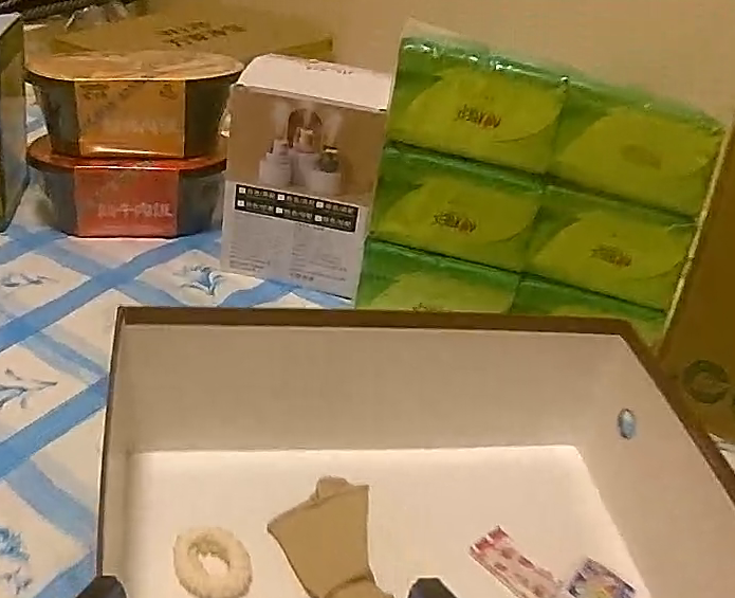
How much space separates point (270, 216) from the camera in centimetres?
69.6

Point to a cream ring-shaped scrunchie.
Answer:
[214,563]

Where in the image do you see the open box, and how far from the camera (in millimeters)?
[363,334], 490 millimeters

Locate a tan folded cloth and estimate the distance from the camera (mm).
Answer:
[328, 555], 442 mm

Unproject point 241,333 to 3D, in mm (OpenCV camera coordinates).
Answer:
(-76, 21, 474)

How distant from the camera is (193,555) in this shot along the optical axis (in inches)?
17.39

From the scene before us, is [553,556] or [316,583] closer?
[316,583]

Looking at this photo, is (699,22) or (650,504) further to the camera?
(699,22)

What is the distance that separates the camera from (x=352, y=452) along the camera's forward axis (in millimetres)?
540

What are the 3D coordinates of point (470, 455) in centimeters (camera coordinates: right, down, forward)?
(7.5, 11.1, 55.8)

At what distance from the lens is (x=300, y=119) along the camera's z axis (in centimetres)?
64.8

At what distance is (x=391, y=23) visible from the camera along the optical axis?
1.235 metres

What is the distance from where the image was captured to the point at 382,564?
1.516 ft

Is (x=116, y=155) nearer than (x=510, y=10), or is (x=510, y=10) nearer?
(x=116, y=155)

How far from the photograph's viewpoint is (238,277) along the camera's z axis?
0.717m

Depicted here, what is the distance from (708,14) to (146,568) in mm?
987

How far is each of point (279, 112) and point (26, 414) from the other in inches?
12.52

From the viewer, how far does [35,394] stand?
54.1 centimetres

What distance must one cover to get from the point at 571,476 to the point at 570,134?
0.257 metres

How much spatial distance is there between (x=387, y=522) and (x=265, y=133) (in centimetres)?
34.3
